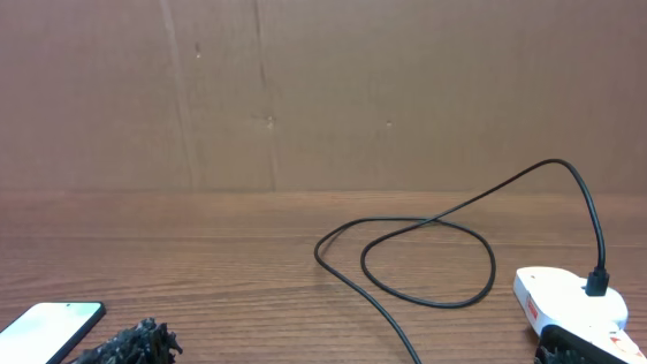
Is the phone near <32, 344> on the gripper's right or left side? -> Left
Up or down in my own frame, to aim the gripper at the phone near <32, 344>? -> Down
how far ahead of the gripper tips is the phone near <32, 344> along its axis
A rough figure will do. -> Around 0.17 m
